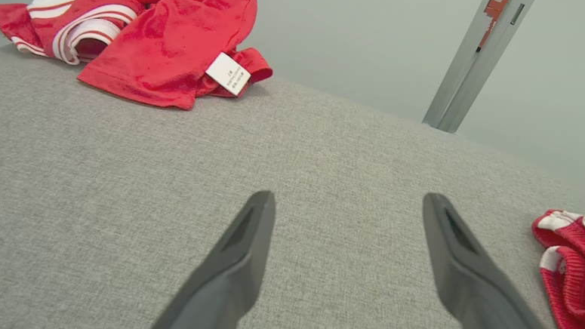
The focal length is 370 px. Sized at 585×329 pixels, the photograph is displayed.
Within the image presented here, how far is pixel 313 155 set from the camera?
0.299 metres

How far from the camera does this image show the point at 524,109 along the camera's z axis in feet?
2.176

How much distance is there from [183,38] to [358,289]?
26.6 centimetres

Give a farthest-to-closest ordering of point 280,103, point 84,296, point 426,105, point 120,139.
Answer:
1. point 426,105
2. point 280,103
3. point 120,139
4. point 84,296

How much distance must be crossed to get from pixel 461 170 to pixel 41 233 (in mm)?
323

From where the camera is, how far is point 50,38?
1.101 ft

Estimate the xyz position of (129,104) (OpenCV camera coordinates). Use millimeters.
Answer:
(-126, -47, 305)

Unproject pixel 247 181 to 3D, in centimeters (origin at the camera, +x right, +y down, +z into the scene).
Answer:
(-3.0, 1.1, 25.8)

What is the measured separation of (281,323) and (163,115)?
0.191 metres

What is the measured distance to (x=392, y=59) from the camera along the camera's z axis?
26.45 inches

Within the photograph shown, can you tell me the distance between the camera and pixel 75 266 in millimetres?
188

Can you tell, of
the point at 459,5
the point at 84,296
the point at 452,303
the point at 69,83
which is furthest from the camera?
the point at 459,5

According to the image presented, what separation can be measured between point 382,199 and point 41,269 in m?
0.209

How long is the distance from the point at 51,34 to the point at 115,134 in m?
0.137

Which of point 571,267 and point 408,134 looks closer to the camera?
point 571,267

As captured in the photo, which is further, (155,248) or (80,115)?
(80,115)

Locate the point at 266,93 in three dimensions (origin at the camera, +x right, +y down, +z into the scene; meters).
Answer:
(-0.025, -0.070, 0.374)

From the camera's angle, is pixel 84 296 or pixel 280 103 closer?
pixel 84 296

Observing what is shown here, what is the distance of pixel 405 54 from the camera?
662mm

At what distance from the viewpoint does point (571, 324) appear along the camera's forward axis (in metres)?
0.201

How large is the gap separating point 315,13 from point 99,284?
59.0 centimetres

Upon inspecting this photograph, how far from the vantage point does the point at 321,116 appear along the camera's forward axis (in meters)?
0.363

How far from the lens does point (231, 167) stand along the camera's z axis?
26.6 cm
